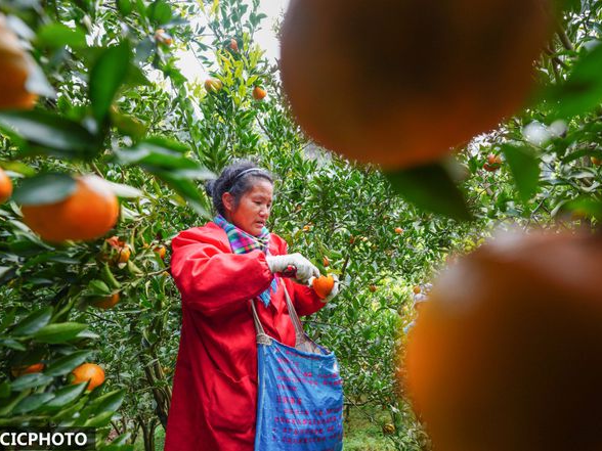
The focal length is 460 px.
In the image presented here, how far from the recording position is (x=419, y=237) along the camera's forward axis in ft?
7.02

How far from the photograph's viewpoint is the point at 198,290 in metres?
1.09

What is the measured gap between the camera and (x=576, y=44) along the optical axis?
2.35 feet

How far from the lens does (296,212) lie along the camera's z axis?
195cm

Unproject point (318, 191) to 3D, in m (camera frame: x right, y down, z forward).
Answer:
(0.08, -0.14, 1.90)

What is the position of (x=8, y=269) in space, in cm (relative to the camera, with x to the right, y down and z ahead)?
(-39, 6, 62)

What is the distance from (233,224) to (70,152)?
116 centimetres

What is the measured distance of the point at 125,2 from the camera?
0.62 m

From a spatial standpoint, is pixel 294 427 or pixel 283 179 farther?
pixel 283 179

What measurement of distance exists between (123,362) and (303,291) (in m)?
1.03

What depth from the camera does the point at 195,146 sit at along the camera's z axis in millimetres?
1308

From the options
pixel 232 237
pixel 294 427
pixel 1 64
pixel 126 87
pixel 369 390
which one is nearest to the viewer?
pixel 1 64

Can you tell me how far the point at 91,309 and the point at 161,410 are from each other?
513mm

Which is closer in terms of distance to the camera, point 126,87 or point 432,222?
point 126,87

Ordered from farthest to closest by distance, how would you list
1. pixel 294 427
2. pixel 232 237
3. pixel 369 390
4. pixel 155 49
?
1. pixel 369 390
2. pixel 232 237
3. pixel 294 427
4. pixel 155 49

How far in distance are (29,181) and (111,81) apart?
70 millimetres

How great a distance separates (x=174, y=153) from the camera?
11.5 inches

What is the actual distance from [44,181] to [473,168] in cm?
98

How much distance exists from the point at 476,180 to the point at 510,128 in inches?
35.7

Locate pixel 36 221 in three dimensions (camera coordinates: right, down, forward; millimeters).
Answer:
(-181, -3, 316)

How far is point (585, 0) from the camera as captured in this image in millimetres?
831

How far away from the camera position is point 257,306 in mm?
1246

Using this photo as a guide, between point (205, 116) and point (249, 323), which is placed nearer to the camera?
point (249, 323)
